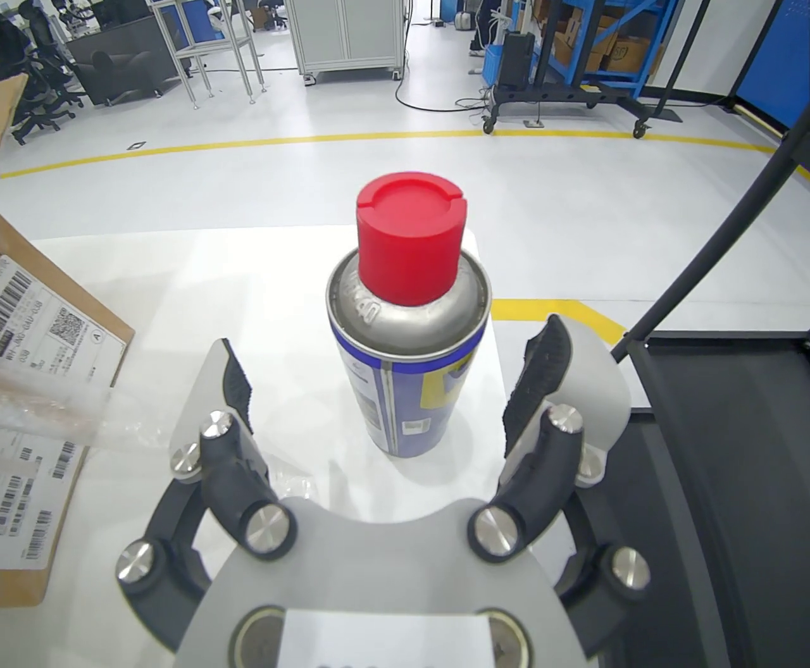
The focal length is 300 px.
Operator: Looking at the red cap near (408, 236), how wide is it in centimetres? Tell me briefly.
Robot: 3.1 cm wide.
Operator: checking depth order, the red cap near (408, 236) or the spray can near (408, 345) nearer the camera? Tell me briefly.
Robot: The red cap is closer.
